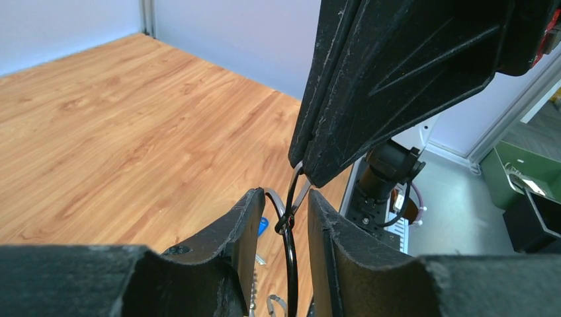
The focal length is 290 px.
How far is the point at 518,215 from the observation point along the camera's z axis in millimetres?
575

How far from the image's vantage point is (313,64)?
0.321ft

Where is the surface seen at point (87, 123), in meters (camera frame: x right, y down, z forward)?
(-0.369, -0.071, 0.527)

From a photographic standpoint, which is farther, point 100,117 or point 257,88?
point 257,88

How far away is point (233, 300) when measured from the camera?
0.072m

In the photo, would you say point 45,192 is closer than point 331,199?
Yes

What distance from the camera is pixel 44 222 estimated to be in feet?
1.243

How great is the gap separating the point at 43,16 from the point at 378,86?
0.802m

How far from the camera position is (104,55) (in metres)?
0.704

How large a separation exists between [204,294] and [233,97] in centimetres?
69.3

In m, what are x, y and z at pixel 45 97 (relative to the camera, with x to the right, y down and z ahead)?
(-0.465, -0.124, 0.547)

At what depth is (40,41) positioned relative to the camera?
61.5cm

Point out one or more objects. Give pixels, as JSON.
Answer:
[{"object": "ring", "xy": [290, 253]}]

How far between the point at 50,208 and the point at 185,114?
0.298 metres

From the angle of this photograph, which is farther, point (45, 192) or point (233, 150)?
point (233, 150)

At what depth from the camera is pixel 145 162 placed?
494mm

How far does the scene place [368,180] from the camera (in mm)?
533

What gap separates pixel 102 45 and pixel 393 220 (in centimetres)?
81.4
